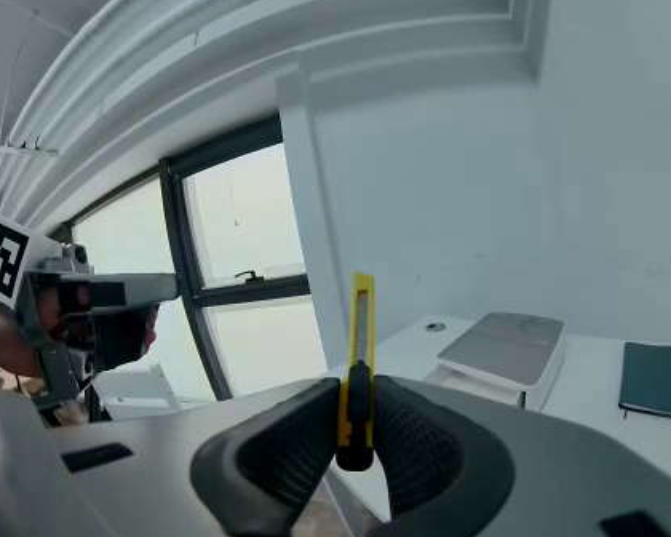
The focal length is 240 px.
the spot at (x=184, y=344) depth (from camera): 154.6 centimetres.
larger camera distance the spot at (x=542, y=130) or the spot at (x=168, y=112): The spot at (x=168, y=112).
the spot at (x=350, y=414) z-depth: 10.0 centimetres.
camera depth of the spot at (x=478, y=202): 74.8 centimetres.
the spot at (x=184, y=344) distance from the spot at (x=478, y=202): 191.9 centimetres.
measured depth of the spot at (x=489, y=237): 75.9 centimetres.
